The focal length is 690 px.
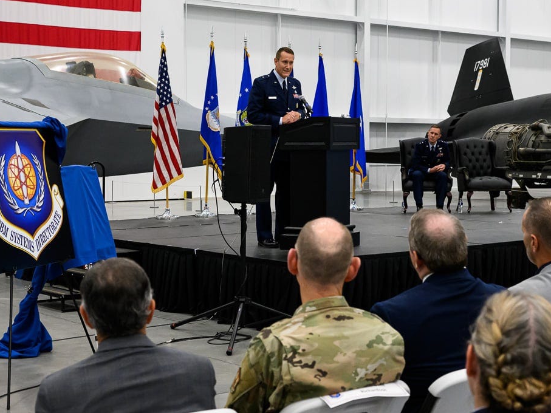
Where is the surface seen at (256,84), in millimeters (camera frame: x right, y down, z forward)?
(-138, -900, 5105)

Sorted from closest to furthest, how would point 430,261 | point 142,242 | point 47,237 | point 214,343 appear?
point 430,261
point 47,237
point 214,343
point 142,242

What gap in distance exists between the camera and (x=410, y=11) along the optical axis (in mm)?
17957

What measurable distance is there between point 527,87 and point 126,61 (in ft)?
46.5

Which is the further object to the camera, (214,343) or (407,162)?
(407,162)

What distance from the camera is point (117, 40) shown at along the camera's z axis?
1340 cm

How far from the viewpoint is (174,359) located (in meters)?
1.51

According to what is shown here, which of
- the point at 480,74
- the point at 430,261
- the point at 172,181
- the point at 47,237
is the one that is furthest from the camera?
the point at 480,74

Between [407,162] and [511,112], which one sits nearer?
[407,162]

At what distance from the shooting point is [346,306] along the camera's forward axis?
5.81 ft

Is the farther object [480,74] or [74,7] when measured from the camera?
[480,74]

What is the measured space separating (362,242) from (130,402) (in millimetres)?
4141

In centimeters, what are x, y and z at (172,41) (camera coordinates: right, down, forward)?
(-210, -335, 1413)

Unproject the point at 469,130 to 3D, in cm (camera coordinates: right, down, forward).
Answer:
(398, -156, 1416)

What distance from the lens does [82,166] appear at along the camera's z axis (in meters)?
3.85

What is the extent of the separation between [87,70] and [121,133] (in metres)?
0.81

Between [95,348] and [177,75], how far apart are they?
34.9ft

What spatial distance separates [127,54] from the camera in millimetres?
13614

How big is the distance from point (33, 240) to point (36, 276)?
673 millimetres

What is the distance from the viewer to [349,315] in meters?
1.72

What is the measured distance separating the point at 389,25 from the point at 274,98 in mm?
13257

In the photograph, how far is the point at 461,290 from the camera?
6.68 ft

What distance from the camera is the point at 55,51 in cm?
1268
